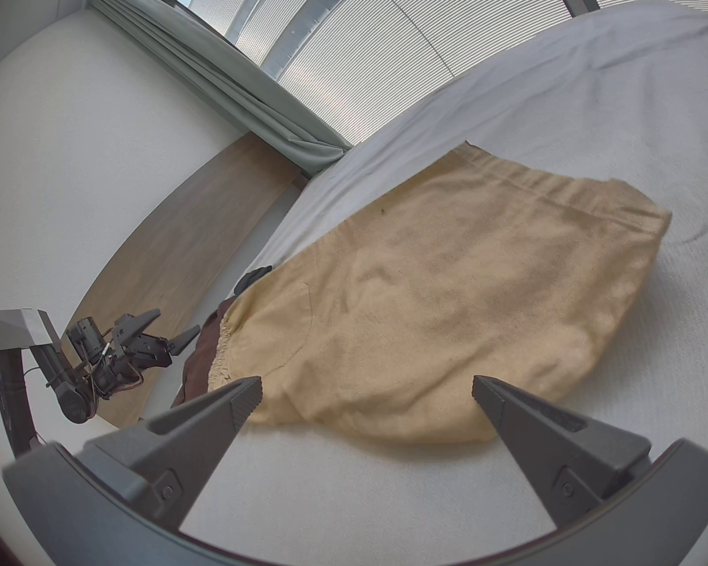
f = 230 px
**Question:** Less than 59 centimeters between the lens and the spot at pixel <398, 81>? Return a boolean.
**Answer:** false

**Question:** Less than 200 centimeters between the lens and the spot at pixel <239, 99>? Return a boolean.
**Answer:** true

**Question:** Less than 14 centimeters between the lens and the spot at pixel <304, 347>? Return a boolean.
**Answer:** false

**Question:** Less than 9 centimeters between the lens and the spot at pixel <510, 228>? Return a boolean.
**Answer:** false

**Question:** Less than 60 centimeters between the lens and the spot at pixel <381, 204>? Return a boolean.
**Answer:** true

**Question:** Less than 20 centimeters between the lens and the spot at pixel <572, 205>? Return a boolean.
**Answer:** true

